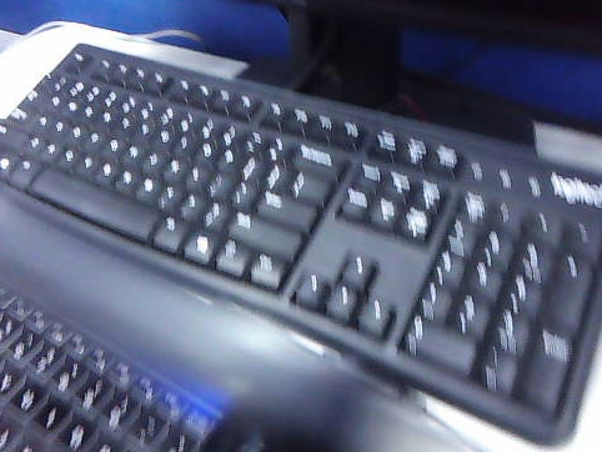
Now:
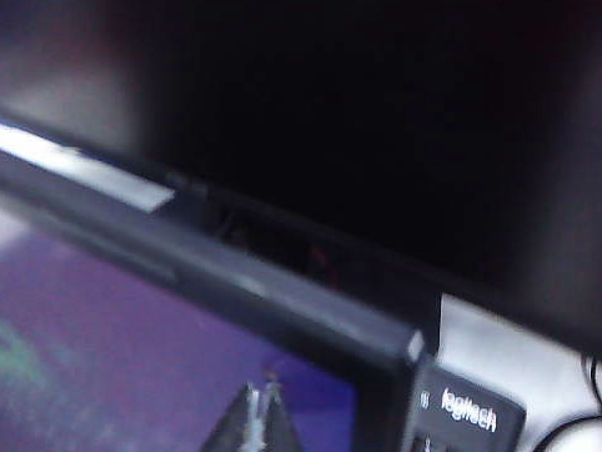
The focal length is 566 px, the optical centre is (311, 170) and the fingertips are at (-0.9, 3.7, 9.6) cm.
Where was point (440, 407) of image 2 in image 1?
[553, 195]
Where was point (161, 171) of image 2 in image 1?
out of view
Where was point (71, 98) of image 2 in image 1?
out of view
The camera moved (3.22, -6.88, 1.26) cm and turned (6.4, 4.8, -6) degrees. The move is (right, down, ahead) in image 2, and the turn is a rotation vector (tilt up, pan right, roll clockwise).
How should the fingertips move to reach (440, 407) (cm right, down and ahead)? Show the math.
Match in image 1: (553, 195)
Lens distortion: small
With the camera's turn undone = (553, 195) rotated by (-6.4, -4.8, 6) degrees = (495, 279)
Disparity in y = 279 − 407 = -128 px
Pixels from centre = 279 − 170 = 109 px
Depth = (focal length × move down − pixels from centre × move ahead) ÷ disparity = (566 × (-6.88) − 109 × 1.26) ÷ (-128) = (-3894.08 − 137.34) ÷ (-128) = -4031.42 ÷ (-128) = 31.5 cm
Right of the camera = (x − centre x) × depth ÷ focal length = (440 − 311) × 31.5 ÷ 566 = 7.2 cm
Down from the camera = (y − centre y) × depth ÷ focal length = (407 − 170) × 31.5 ÷ 566 = 13.2 cm
Offset = (right, down, depth) − fingertips = (7.2, 13.2, 31.5) − (-0.9, 3.7, 9.6) = (8.1, 9.5, 21.9) cm
Between the fingers? no
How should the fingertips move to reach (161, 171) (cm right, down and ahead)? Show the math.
Match in image 1: out of view, so can't triangulate
Depth by eye ≈ 30.6 cm
Right of the camera = (x − centre x) × depth ÷ focal length = (161 − 311) × 30.6 ÷ 566 = -8.1 cm
Down from the camera = (y − centre y) × depth ÷ focal length = (171 − 170) × 30.6 ÷ 566 = 0.1 cm
Offset = (right, down, depth) − fingertips = (-8.1, 0.1, 30.6) − (-0.9, 3.7, 9.6) = (-7.2, -3.6, 21.0) cm
Between the fingers? no
